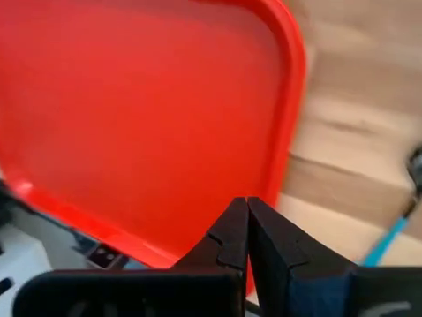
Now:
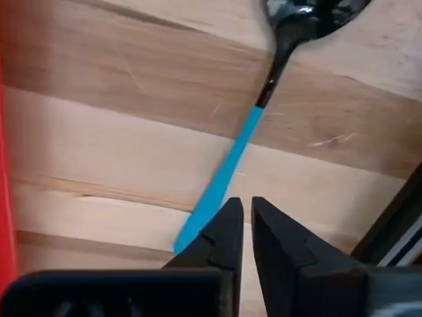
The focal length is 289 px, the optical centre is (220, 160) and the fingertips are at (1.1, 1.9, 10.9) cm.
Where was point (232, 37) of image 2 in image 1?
[389, 181]
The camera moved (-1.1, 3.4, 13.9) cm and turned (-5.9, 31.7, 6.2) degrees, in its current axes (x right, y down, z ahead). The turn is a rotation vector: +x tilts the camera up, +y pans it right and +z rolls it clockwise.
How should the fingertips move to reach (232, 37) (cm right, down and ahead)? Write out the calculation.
Match in image 1: (389, 181)
Lens distortion: small
Corrected for the turn = (389, 181) rotated by (5.9, -31.7, -6.2) degrees = (213, 142)
Disparity in y = 142 − 37 = 105 px
Pixels from centre = 142 − 160 = -18 px
Depth = (focal length × move down − pixels from centre × move ahead) ÷ disparity = (289 × 3.4 − (-18) × 13.9) ÷ 105 = (982.6 − (-250.2)) ÷ 105 = 1232.8 ÷ 105 = 11.7 cm
Right of the camera = (x − centre x) × depth ÷ focal length = (232 − 220) × 11.7 ÷ 289 = 0.5 cm
Down from the camera = (y − centre y) × depth ÷ focal length = (37 − 160) × 11.7 ÷ 289 = -5.0 cm
Offset = (right, down, depth) − fingertips = (0.5, -5.0, 11.7) − (1.1, 1.9, 10.9) = (-0.6, -6.9, 0.8) cm
Between the fingers? no
